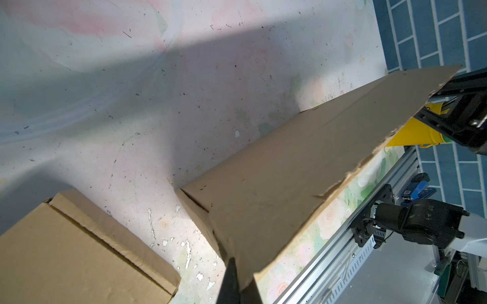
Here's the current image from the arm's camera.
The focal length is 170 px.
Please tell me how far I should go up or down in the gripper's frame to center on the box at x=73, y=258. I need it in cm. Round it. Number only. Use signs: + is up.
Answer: -6
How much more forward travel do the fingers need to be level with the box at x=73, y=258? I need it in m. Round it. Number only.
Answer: 0.05
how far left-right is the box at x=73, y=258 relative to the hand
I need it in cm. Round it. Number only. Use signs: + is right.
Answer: -15
